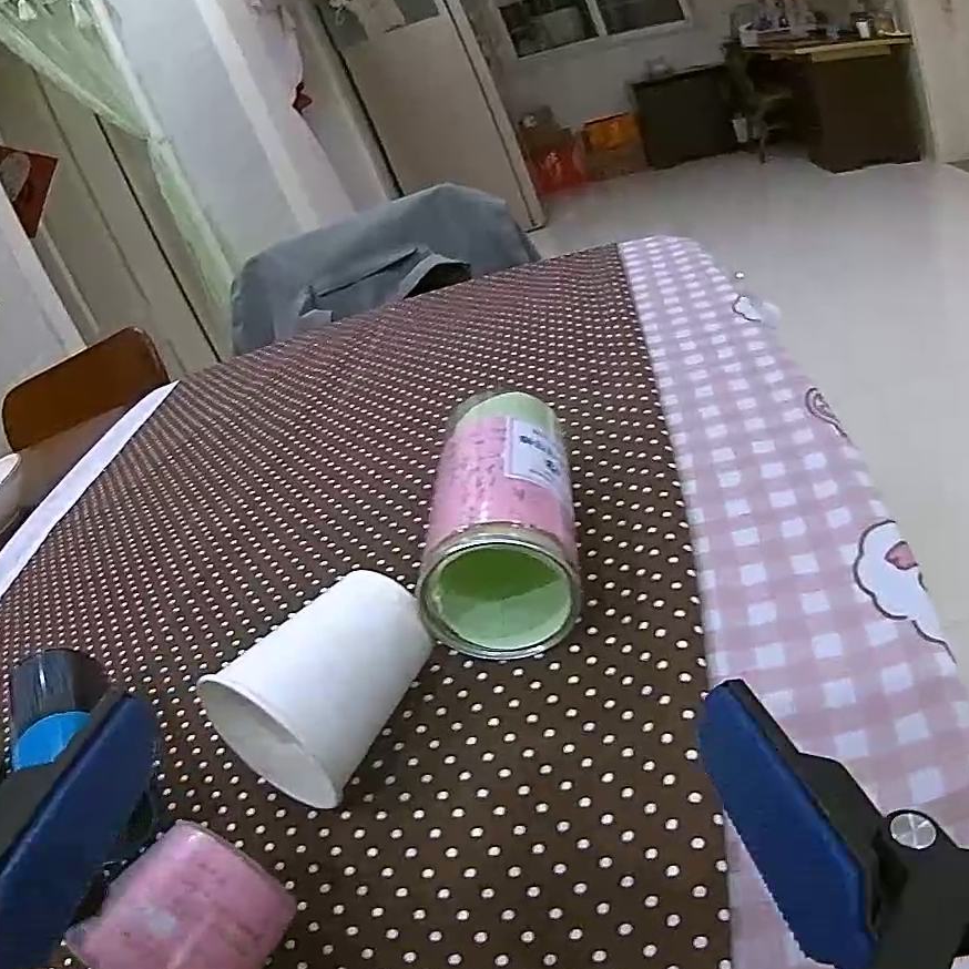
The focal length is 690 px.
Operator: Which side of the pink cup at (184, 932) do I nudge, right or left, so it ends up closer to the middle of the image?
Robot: left
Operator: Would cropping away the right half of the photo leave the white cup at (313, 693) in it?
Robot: yes
